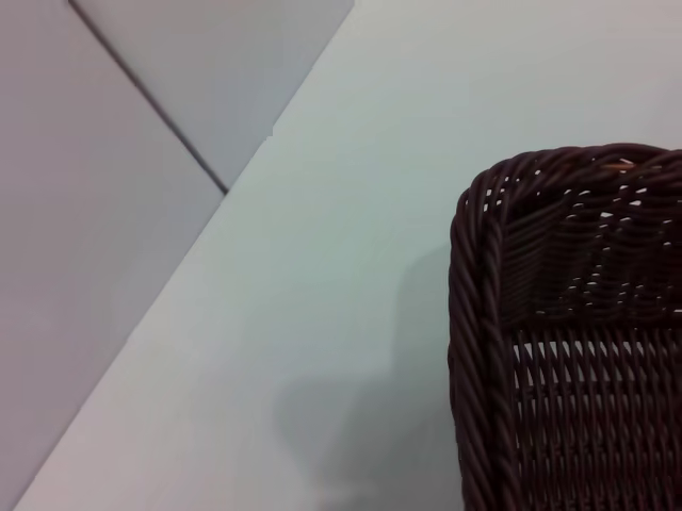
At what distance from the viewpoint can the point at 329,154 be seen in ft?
1.470

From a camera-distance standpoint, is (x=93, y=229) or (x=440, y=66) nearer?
(x=93, y=229)

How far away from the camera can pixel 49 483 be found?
15.89 inches

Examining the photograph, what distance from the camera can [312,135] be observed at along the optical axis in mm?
457

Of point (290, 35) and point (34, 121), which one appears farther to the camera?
point (290, 35)

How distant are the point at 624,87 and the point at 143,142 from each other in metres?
0.302

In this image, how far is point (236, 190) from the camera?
0.457 meters

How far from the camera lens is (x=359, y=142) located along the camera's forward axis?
44.7 centimetres

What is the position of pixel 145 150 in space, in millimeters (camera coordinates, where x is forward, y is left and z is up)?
(365, 105, 60)

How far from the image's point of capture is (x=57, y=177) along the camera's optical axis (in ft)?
1.049

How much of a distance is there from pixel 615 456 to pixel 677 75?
249 mm

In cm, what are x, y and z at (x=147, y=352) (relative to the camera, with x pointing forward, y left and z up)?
(43.1, 12.3, -6.3)

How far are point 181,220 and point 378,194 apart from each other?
13.0 centimetres

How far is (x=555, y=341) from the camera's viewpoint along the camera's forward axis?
349mm

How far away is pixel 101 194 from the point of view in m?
0.350

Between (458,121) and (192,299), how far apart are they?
0.215m

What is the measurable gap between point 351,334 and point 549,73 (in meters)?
0.221

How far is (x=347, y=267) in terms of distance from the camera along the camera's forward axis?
41.0cm

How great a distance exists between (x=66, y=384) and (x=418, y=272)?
0.226 m

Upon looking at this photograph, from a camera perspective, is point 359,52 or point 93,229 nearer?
point 93,229

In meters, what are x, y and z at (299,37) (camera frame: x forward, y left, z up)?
(0.450, 0.023, 0.153)
